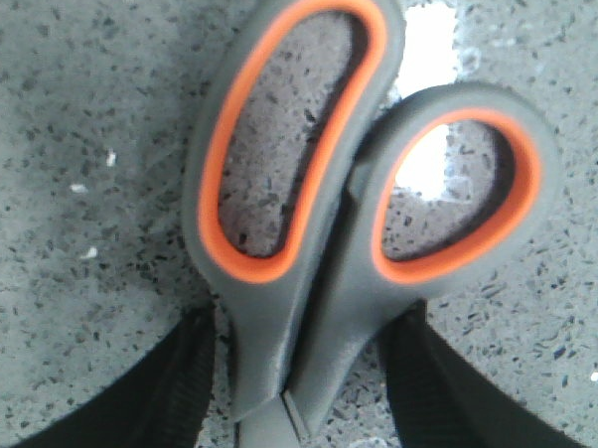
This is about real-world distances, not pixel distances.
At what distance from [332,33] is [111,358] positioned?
0.315 feet

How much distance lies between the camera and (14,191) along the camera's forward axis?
0.117m

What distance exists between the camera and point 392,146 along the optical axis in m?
0.105

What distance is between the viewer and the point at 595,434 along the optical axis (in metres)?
0.131

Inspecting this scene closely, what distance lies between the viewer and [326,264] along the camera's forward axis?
0.114m

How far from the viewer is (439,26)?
107 millimetres

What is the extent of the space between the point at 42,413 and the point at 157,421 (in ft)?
0.250

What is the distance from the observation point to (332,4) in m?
0.096

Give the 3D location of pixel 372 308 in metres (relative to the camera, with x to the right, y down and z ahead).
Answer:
(0.017, 0.019, 0.113)

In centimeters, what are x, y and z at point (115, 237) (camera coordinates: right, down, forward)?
(-4.4, 0.3, 11.9)

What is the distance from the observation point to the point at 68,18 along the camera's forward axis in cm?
10.7

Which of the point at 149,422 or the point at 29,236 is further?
the point at 29,236

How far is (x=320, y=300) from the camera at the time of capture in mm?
115

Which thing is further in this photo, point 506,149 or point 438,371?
point 506,149

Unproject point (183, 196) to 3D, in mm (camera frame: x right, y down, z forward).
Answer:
(-26, -6, 111)

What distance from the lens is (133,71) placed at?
11.0cm

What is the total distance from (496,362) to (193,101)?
0.099m

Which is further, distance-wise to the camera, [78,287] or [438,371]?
[78,287]

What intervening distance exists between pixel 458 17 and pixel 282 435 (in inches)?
4.27

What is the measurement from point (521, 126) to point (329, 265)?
0.051 meters

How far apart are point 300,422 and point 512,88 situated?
0.310 feet
